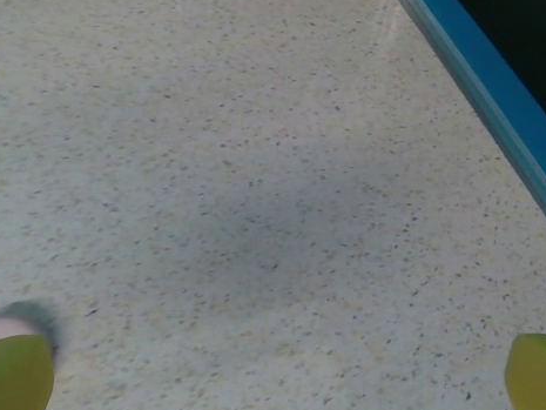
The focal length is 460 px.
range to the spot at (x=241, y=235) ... 30.5 cm.
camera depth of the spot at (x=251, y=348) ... 26.8 cm.
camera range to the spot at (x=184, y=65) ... 38.3 cm.
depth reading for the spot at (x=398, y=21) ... 43.4 cm.
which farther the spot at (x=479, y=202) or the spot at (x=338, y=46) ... The spot at (x=338, y=46).
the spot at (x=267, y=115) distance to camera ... 36.0 cm.
